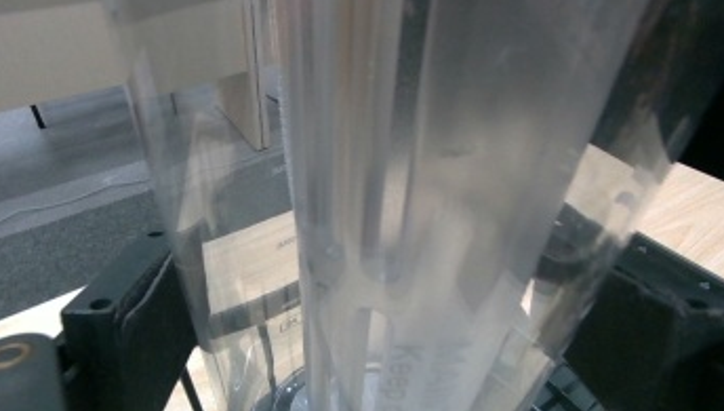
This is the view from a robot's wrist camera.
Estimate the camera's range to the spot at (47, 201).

Looks like 1377 mm.

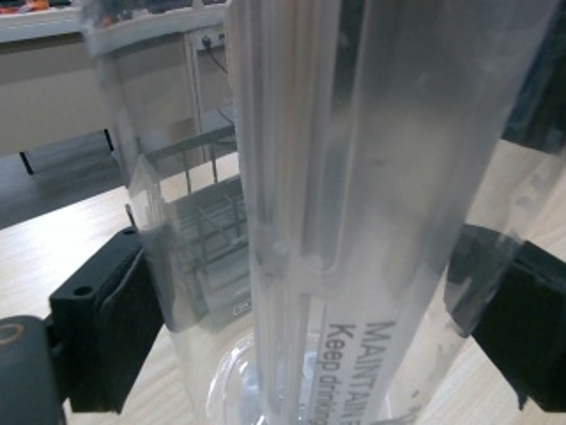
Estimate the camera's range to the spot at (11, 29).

Looks like 1170 mm.

